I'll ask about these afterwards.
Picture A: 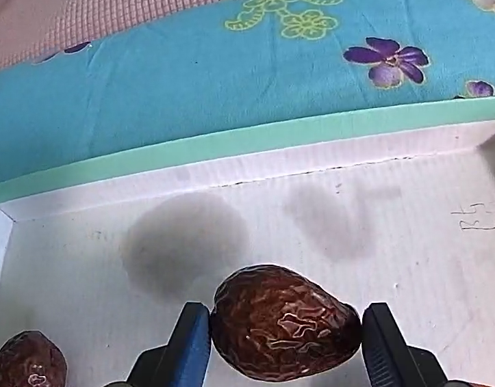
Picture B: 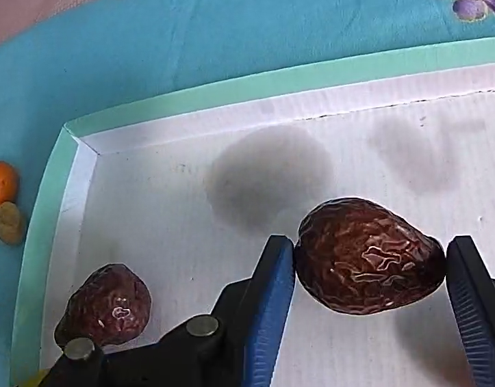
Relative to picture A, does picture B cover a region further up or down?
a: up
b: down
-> b: down
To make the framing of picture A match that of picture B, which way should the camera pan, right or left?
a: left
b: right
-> a: left
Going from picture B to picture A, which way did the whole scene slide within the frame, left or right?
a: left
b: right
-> a: left
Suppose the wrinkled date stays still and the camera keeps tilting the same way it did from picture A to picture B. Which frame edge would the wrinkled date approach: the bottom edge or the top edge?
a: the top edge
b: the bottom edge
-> a: the top edge
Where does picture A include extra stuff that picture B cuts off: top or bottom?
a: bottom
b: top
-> b: top
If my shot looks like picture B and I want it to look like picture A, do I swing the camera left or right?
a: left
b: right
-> b: right
